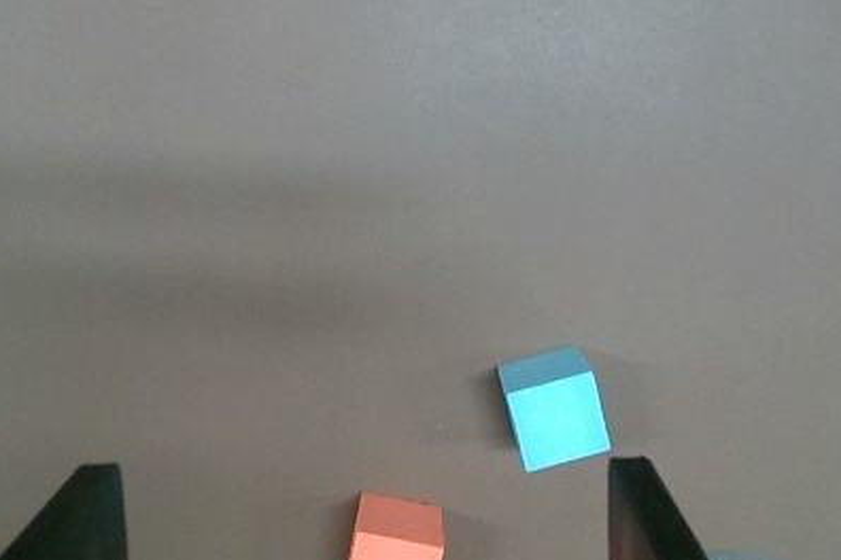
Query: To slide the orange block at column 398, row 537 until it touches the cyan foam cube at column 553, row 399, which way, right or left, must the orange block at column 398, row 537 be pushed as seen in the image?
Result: Right.
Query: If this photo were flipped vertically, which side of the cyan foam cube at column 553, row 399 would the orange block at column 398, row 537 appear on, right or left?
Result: Left.
